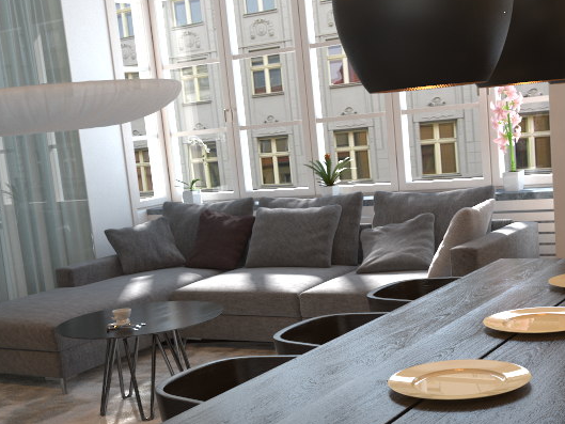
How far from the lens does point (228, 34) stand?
7.32m

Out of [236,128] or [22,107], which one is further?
[236,128]

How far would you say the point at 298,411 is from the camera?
2.24 m

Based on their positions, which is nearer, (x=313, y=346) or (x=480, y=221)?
(x=313, y=346)

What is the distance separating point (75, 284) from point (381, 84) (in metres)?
4.61

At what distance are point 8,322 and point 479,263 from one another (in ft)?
8.75

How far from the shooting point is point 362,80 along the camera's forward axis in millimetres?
2202

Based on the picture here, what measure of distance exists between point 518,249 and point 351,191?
181 cm

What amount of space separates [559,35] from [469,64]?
2.16ft

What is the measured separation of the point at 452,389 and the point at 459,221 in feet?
9.29

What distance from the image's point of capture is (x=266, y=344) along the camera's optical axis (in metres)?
5.94

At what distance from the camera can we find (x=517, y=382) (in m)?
2.25

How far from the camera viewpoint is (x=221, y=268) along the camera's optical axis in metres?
6.47

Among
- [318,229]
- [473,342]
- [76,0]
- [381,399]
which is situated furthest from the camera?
[76,0]

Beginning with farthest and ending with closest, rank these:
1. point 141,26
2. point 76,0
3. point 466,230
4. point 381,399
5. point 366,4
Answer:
point 141,26, point 76,0, point 466,230, point 381,399, point 366,4

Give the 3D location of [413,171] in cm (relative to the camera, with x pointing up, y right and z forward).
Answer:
(270, 887, 6408)

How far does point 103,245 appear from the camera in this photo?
23.4 feet

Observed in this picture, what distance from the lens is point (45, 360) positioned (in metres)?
5.24

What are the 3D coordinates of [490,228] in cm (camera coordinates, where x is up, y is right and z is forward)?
(-10, 126, 571)

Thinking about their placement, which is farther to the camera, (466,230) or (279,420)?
(466,230)

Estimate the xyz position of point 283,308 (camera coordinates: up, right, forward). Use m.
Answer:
(-0.56, 0.01, 5.50)

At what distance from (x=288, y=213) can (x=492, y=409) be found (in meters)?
4.28

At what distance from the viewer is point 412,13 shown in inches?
79.8
